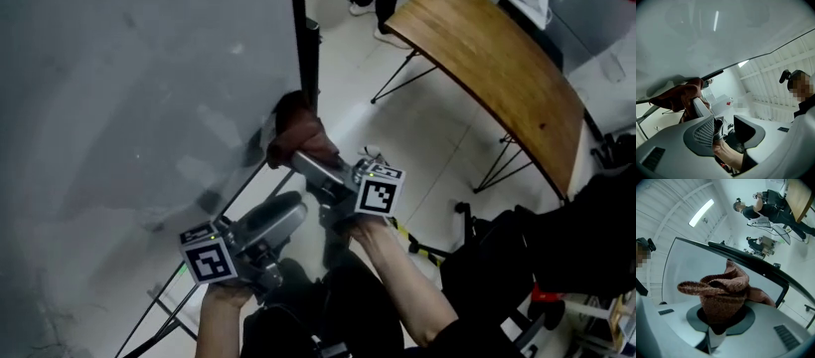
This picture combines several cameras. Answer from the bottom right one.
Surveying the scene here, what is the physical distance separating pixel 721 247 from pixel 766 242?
3.18m

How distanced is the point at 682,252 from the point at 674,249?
0.18m

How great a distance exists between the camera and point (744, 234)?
2.97 metres

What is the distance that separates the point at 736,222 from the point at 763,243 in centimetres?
177.7

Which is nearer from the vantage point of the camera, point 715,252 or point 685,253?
point 715,252

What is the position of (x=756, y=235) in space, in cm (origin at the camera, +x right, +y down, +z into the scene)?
(180.3, -184.2, 250.4)

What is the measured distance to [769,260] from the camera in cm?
224.4

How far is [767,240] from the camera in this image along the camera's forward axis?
216.6cm

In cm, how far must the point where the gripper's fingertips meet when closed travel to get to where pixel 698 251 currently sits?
20.6

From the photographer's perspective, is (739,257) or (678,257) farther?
(678,257)

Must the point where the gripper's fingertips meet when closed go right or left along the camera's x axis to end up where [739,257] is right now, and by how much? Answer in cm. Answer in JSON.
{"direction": "right", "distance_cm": 5.8}

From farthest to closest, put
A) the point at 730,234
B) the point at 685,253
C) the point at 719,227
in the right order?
the point at 730,234, the point at 719,227, the point at 685,253

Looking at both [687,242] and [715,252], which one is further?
[687,242]

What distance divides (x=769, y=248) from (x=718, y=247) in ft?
10.79

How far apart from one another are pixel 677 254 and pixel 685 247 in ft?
0.37

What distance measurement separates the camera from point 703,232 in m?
1.72

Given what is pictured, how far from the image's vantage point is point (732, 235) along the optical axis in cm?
367.2

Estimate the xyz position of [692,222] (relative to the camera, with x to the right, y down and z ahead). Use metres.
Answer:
(-0.807, -1.150, 0.923)

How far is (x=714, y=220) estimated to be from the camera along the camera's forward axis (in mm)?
1794

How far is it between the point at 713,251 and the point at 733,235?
4309 mm

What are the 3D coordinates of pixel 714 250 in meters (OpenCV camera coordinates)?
(-0.044, -0.069, 0.196)

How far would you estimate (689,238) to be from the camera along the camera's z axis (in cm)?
142.3

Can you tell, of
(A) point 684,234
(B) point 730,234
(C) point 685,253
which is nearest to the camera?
(C) point 685,253

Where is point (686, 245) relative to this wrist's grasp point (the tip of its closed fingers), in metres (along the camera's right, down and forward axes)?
(-0.230, -0.200, 0.161)

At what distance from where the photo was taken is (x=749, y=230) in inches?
96.49

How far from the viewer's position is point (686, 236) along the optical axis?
129.6cm
